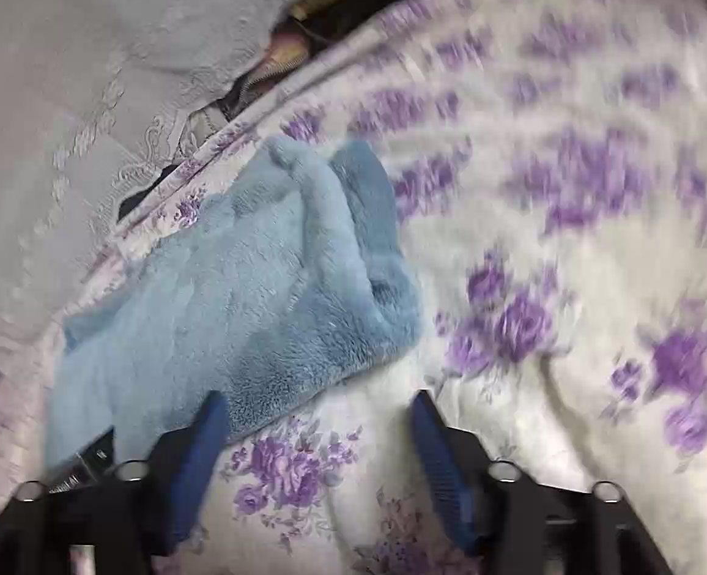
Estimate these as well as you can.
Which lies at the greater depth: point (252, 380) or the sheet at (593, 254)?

point (252, 380)

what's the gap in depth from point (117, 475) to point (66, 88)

349 mm

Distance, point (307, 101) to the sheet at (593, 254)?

285 mm

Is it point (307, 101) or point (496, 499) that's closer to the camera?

point (496, 499)

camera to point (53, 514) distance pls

53 mm

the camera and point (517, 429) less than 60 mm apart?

nope

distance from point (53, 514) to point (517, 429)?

122 mm

